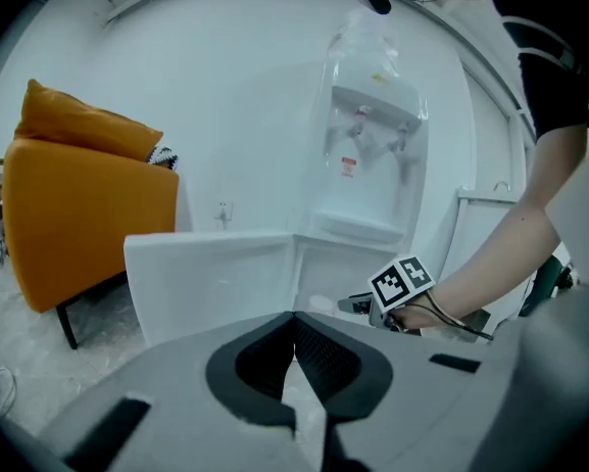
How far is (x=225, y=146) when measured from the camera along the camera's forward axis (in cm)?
60.7

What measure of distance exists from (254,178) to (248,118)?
0.957 ft

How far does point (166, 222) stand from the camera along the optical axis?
61.0 centimetres

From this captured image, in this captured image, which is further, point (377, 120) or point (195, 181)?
point (195, 181)

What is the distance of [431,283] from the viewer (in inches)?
8.10

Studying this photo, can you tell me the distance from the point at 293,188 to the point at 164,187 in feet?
1.918

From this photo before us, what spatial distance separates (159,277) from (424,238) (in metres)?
1.085

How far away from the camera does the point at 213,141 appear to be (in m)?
0.599

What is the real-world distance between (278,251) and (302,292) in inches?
6.02

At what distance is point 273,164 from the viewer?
630mm

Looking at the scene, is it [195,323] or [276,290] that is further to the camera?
[276,290]

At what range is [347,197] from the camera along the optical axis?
0.336 meters

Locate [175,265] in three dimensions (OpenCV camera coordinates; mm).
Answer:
(-143, 35, 156)

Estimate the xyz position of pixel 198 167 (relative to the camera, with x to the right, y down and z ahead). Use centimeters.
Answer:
(-45.0, -32.6, 62.0)

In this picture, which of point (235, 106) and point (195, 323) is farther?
point (235, 106)

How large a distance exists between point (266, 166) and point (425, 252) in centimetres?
99.3

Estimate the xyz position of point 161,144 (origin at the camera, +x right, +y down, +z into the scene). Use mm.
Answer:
(-691, -480, 582)

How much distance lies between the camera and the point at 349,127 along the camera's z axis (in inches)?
11.62

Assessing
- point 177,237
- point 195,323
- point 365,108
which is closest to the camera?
point 177,237

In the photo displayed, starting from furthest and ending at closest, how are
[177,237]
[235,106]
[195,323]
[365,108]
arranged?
1. [235,106]
2. [365,108]
3. [195,323]
4. [177,237]

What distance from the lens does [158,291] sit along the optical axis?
140mm

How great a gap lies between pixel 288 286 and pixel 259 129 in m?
0.658

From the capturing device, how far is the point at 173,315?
15.8 cm
